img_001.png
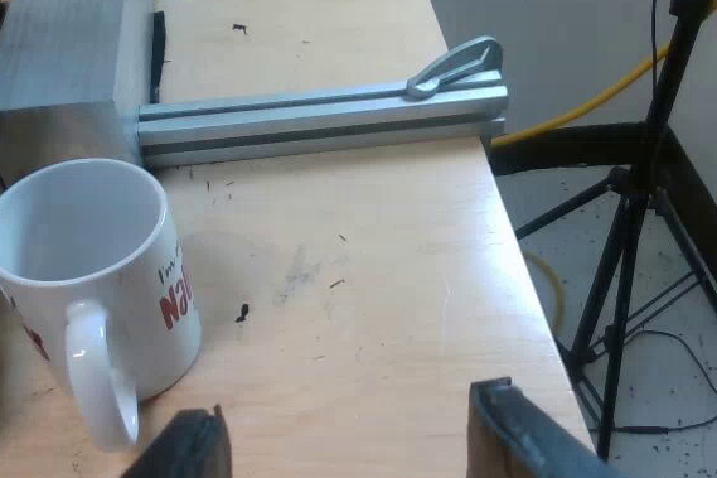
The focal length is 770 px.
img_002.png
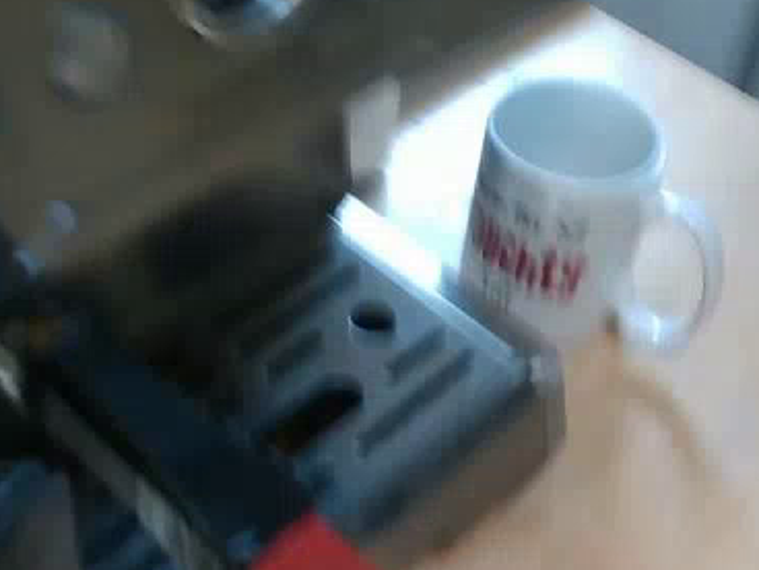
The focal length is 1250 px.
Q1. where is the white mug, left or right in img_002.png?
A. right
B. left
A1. A

